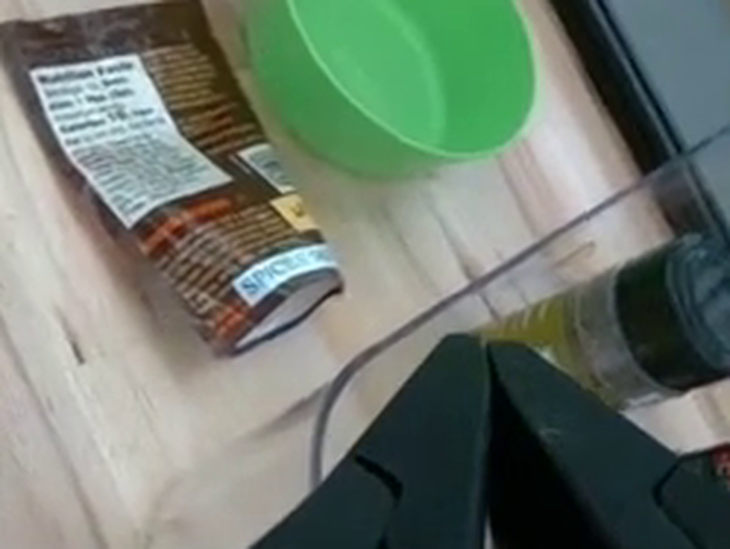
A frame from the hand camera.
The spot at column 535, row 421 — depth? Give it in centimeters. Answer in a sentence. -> The camera is separated from the spot at column 535, row 421 by 8.1 cm.
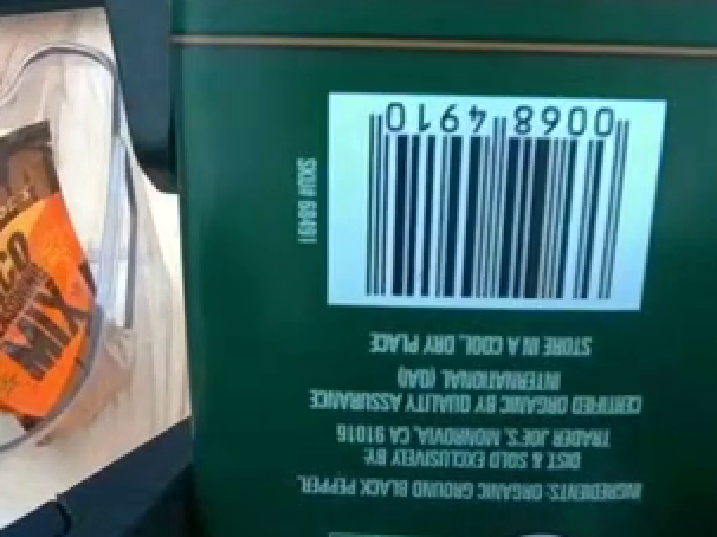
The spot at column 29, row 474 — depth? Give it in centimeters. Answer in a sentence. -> The camera is separated from the spot at column 29, row 474 by 29.8 cm.
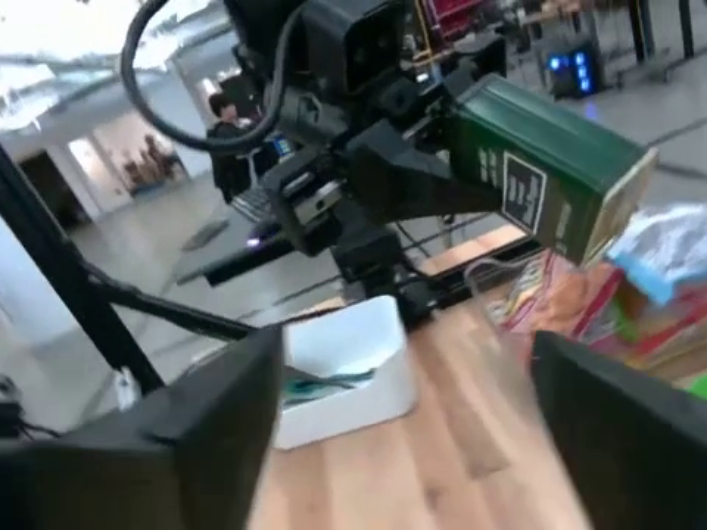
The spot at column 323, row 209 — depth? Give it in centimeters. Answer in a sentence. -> The camera is separated from the spot at column 323, row 209 by 26.6 cm.
